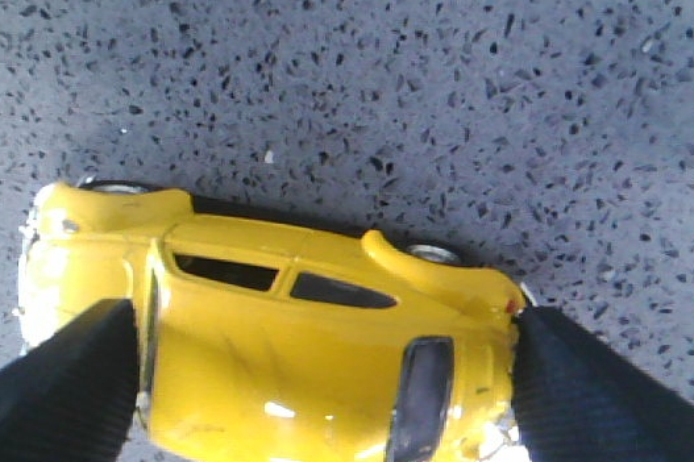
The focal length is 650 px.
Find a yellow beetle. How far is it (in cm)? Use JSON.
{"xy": [316, 358], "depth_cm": 10.4}
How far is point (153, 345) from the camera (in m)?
0.109
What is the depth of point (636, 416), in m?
0.079
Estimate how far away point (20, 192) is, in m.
0.156
